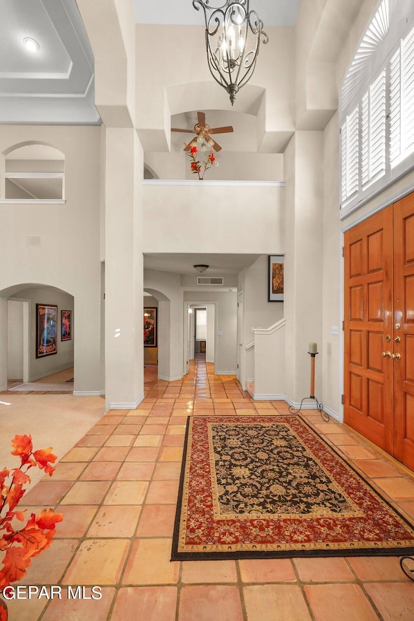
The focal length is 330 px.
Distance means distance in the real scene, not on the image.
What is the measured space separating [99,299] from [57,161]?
13.6ft

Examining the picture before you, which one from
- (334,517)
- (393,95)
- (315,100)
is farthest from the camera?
(315,100)

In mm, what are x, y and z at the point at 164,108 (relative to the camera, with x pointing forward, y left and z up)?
(4918, 637, 3030)

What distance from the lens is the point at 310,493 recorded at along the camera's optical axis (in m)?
2.46

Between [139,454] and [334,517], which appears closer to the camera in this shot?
[334,517]

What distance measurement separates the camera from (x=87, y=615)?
1.50 metres

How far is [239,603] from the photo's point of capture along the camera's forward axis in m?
1.55

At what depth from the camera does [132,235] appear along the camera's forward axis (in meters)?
4.87

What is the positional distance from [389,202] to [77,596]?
12.2ft

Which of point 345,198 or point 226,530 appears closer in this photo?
point 226,530

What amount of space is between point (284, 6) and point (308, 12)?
1.94 feet

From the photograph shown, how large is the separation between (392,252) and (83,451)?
361 cm

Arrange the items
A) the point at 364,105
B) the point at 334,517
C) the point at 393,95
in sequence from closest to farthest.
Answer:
the point at 334,517 → the point at 393,95 → the point at 364,105

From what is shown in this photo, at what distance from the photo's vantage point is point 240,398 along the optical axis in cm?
555

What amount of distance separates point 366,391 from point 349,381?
42 cm

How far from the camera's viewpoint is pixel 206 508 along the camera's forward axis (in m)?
2.28

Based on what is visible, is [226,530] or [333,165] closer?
[226,530]

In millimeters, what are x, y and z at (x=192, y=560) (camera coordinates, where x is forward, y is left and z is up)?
(1812, 81, -1386)

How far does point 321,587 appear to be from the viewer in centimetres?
164

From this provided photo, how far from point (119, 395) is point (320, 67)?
17.9 feet

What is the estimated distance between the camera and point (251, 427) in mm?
3943

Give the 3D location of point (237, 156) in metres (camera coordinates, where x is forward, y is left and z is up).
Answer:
(8.28, -0.78, 3.89)

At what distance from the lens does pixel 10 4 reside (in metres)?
4.60
